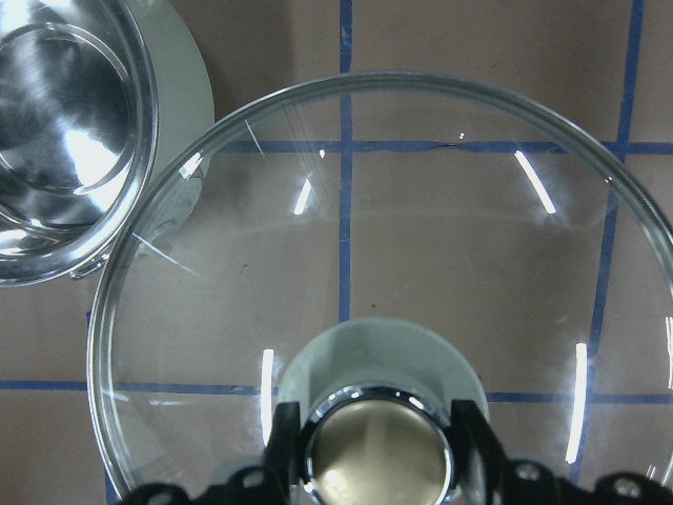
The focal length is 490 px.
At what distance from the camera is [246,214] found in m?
0.39

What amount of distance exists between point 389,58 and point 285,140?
0.12 meters

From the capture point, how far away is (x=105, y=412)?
0.675ft

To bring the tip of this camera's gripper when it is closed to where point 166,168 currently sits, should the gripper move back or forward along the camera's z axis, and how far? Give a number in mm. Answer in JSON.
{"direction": "forward", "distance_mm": 40}

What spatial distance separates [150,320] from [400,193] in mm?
235

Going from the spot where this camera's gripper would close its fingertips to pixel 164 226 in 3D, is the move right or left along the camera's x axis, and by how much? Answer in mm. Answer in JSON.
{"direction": "left", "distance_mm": 87}

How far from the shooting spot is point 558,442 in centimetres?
47.1

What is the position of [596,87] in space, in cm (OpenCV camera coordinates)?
(21.0, -13.4, 40.2)

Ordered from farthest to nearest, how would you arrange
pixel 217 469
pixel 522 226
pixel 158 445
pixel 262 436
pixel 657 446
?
pixel 657 446 > pixel 522 226 > pixel 262 436 > pixel 217 469 > pixel 158 445

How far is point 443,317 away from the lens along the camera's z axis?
0.45 m

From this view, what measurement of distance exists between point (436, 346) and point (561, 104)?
32.5cm

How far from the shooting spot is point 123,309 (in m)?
0.21

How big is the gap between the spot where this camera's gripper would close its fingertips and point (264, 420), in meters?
0.28

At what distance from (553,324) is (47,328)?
1.588ft

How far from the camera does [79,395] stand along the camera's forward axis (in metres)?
0.49

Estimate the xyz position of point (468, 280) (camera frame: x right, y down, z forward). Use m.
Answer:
(0.114, 0.028, 0.440)

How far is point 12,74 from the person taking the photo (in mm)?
382

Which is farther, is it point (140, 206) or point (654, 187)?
point (654, 187)

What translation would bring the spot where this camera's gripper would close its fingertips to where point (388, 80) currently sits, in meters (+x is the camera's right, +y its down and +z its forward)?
(0.007, -0.126, 0.031)

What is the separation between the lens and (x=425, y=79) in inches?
7.40

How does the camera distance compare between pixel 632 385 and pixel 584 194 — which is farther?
pixel 632 385

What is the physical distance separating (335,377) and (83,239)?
246 millimetres

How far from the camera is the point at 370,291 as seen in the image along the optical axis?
17.46 inches

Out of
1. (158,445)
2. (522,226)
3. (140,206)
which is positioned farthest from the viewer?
(522,226)

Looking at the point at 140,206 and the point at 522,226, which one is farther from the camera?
the point at 522,226

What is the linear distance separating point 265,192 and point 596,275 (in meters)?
0.30

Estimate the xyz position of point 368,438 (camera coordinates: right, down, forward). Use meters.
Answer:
(0.007, 0.053, 0.136)
